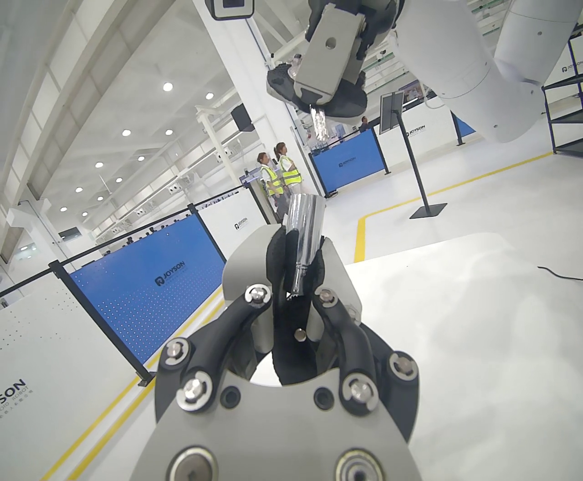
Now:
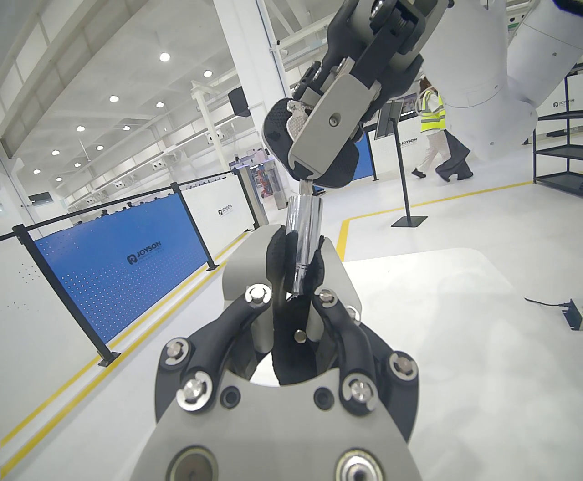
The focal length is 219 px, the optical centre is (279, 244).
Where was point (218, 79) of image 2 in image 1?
[220, 100]
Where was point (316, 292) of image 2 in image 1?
moved
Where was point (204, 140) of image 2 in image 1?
[214, 159]
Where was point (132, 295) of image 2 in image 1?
[163, 315]
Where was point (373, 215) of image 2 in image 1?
[389, 209]
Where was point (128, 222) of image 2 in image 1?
[152, 247]
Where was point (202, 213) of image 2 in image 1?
[219, 230]
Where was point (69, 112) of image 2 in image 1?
[87, 150]
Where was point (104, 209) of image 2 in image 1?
[129, 237]
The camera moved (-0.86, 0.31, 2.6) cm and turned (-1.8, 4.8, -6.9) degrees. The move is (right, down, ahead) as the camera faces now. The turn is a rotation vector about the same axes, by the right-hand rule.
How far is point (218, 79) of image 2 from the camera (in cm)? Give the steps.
Same point in image 1: (220, 100)
Lens distortion: small
With the camera's turn undone = (220, 100) rotated by (1.8, -4.8, 6.9) degrees = (218, 79)
Shift in x = 218 - 218 = 0 px, too small to triangulate
Depth by eye ~ 479.8 cm
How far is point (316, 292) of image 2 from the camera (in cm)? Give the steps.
Same point in image 1: it moved, so can't triangulate
Depth by eye ~ 9.2 cm
